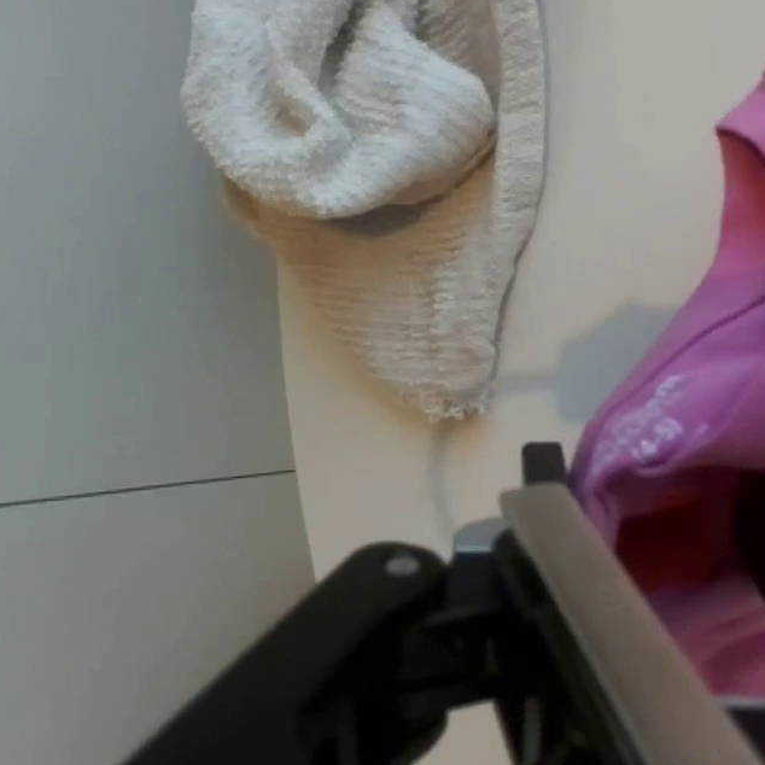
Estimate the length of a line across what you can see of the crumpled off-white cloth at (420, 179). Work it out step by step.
Physical span ≈ 10.9 cm
Edge pixels: (225, 179), (542, 179)
Span in the image = 542 - 225 = 317 px
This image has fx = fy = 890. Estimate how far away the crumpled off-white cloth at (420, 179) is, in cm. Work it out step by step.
Distance = focal length · physical span / span in the image = 890 · 10.9 / 317 = 30.6 cm
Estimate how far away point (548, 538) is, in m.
0.119
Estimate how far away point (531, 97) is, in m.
0.298
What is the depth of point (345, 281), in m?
0.361
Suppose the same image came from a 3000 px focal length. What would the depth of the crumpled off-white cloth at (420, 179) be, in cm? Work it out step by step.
Distance = focal length · physical span / span in the image = 3000 · 10.9 / 317 = 103.2 cm
